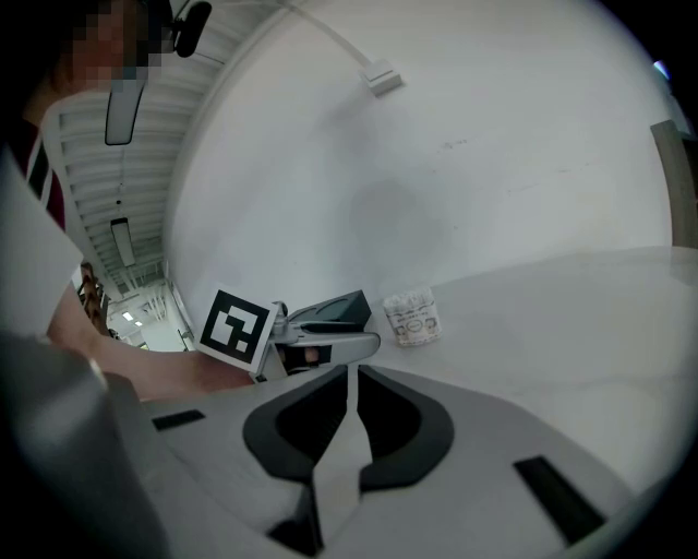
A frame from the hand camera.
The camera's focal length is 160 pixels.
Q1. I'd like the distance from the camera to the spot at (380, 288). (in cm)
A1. 47.8 cm

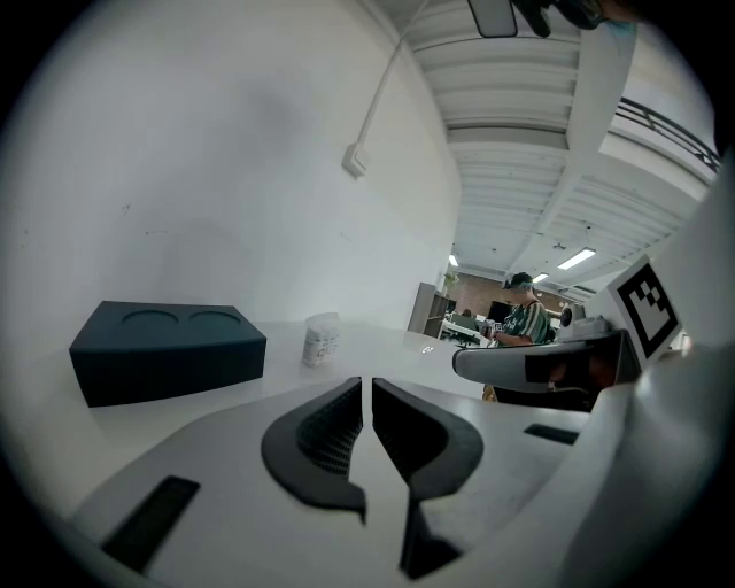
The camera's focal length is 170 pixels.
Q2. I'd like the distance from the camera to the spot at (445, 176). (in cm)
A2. 132.1 cm

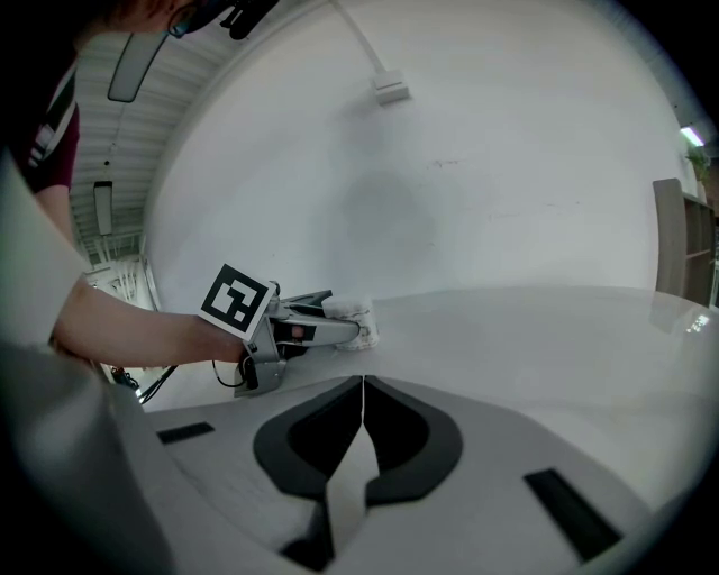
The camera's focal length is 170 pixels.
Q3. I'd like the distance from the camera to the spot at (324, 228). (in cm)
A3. 47.4 cm

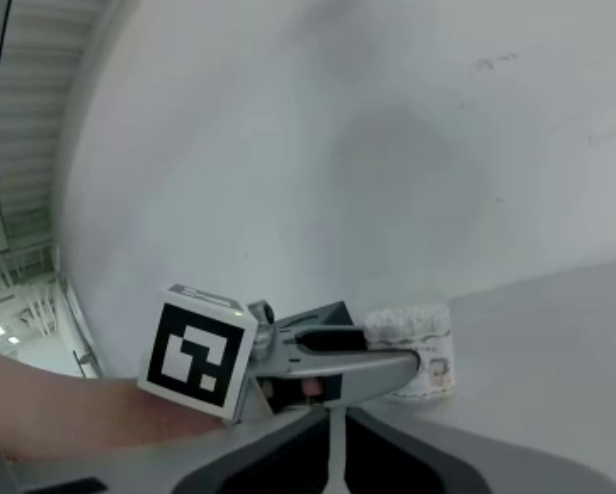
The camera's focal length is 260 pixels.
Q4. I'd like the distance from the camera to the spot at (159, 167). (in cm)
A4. 73.9 cm

